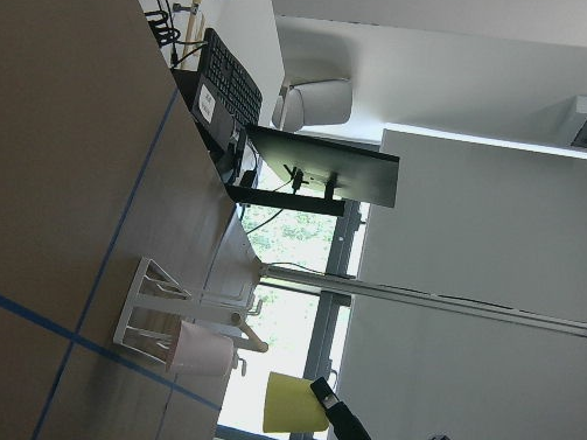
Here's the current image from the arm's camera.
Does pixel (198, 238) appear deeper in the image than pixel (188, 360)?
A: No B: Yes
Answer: B
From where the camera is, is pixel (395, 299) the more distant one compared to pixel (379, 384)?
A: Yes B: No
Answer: B
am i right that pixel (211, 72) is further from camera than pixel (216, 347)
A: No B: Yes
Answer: B
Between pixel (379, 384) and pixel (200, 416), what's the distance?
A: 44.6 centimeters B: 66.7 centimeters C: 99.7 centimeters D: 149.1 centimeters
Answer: D
